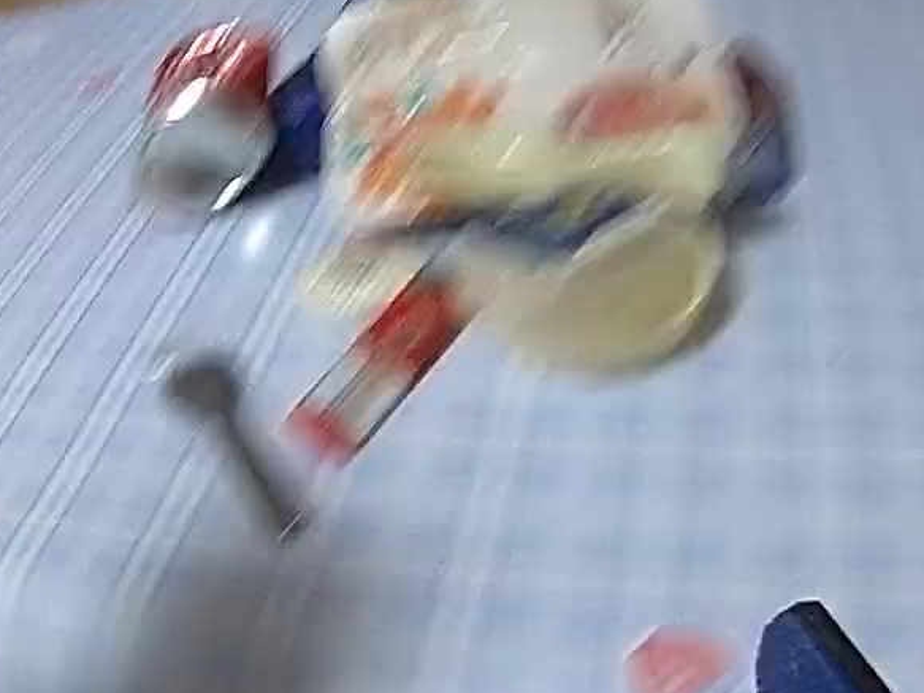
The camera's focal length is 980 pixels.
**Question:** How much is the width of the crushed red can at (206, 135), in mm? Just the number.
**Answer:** 59

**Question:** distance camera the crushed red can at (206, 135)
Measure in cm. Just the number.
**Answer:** 41.8

